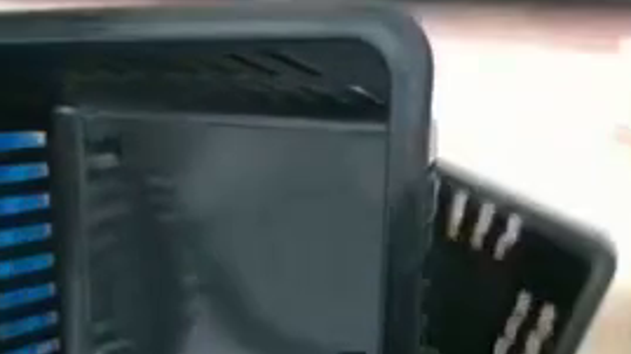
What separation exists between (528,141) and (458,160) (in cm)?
2.2

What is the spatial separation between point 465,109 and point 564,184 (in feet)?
0.122

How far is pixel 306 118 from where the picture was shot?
141 mm

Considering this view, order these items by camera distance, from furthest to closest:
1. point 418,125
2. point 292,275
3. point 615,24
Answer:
point 615,24
point 292,275
point 418,125

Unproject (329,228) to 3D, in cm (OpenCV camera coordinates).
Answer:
(0.3, 1.0, 14.2)

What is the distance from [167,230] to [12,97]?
0.126 ft

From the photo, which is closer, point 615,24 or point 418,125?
point 418,125

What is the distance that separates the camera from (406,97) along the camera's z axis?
84 millimetres

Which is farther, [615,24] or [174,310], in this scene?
[615,24]

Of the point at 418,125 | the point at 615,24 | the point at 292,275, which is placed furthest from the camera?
the point at 615,24

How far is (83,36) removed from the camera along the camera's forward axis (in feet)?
0.330

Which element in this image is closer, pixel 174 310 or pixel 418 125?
pixel 418 125

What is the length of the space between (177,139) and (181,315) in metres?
0.035

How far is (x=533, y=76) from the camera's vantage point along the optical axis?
236mm

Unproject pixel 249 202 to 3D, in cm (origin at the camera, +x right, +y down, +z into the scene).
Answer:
(-1.3, 0.5, 14.6)

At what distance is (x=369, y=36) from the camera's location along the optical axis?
0.281 ft

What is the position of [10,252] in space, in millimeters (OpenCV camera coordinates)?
(-61, 15, 149)

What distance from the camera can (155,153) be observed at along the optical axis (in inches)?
5.89

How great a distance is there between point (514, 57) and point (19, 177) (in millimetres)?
152

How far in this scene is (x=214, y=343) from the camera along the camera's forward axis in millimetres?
150

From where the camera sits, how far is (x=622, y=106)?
229 mm

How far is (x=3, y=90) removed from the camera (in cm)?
14.1

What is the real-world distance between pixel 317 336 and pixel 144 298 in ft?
0.121
